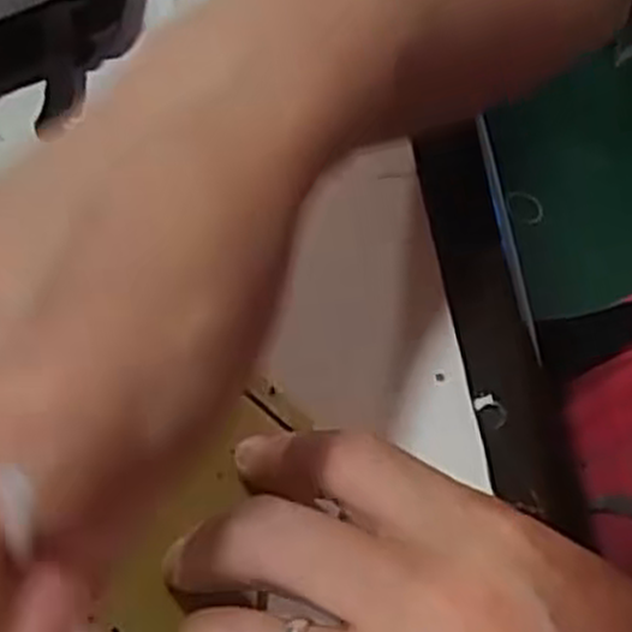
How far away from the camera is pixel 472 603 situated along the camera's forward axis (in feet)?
0.610

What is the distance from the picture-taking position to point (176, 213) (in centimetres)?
17.7

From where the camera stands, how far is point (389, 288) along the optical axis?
0.302 meters

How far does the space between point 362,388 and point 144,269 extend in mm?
125

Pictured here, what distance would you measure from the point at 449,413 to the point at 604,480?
97 mm

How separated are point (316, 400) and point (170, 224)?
0.369 feet

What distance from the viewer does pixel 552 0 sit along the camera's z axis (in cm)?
27.6

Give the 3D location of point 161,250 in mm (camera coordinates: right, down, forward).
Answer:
(-29, -12, 172)

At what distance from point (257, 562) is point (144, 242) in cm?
7.4

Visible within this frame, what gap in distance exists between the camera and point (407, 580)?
0.623 feet

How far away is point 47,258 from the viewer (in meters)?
0.163

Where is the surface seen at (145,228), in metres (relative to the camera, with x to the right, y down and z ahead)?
(-0.032, -0.016, 0.173)

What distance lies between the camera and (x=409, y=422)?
0.914 ft

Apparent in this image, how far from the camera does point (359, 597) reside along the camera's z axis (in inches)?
7.40

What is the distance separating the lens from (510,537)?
19.9 cm

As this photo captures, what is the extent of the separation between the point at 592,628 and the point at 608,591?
1.1 cm

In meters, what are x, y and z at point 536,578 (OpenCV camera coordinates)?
(0.045, 0.054, 0.190)
